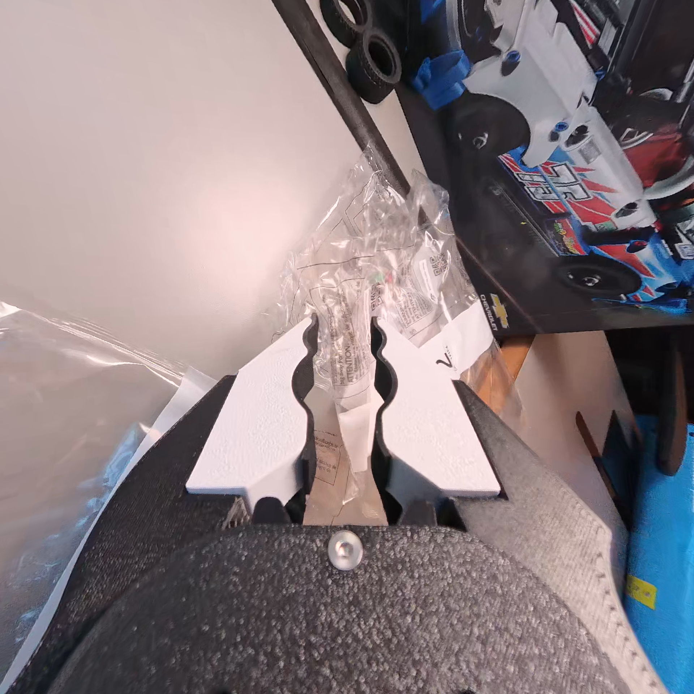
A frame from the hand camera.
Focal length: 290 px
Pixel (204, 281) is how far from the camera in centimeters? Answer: Approximately 17.5cm.
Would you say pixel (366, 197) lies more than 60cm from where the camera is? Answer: No.
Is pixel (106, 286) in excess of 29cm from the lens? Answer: No.
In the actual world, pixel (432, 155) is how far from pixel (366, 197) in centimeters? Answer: Approximately 10.2cm.
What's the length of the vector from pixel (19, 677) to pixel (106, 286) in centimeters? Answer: Approximately 15.4cm.
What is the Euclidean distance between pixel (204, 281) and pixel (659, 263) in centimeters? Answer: Approximately 31.2cm.
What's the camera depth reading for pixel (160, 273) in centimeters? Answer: Approximately 16.3cm.
